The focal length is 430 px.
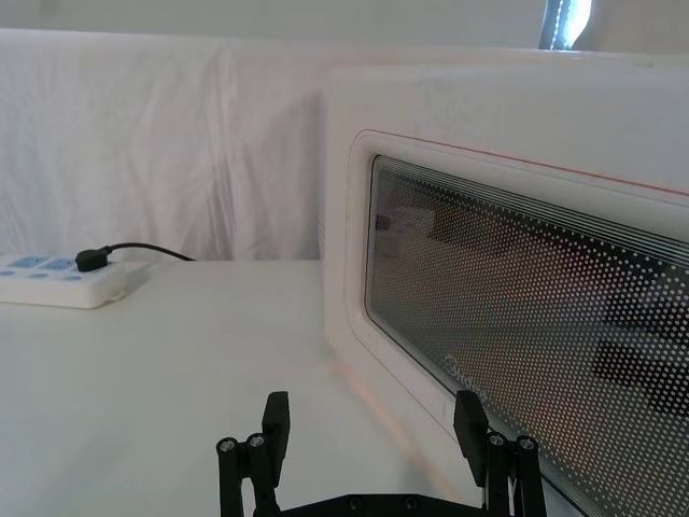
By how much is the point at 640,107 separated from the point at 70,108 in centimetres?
67.9

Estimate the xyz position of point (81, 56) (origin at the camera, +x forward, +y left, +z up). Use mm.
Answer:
(570, 360, 273)

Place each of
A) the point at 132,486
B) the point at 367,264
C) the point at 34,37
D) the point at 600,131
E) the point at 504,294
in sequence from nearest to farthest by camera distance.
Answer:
the point at 600,131 → the point at 504,294 → the point at 132,486 → the point at 367,264 → the point at 34,37

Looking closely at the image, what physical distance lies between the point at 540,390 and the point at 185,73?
0.595 m

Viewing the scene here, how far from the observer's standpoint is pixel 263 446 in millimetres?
148

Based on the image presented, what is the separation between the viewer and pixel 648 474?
0.530 ft

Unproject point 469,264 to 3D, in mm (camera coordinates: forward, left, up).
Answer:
(234, -66, -3)

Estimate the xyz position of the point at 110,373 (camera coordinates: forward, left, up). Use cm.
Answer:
(36.7, 20.6, -9.9)

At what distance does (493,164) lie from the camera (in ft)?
0.648

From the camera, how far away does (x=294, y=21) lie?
0.789 meters

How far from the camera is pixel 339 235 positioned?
0.347 m

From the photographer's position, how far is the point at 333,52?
1.980ft

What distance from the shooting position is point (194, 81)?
59.4 centimetres

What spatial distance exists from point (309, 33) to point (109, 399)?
71.6cm

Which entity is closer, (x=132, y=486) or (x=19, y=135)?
(x=132, y=486)

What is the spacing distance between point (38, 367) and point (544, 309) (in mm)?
408

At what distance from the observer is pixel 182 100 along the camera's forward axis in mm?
601

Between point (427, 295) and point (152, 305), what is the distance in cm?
34.9

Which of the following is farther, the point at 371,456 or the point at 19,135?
the point at 19,135

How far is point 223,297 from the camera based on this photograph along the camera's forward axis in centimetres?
50.8

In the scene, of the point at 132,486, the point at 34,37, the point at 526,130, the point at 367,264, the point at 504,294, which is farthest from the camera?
the point at 34,37

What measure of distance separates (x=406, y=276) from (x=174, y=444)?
19.9 cm
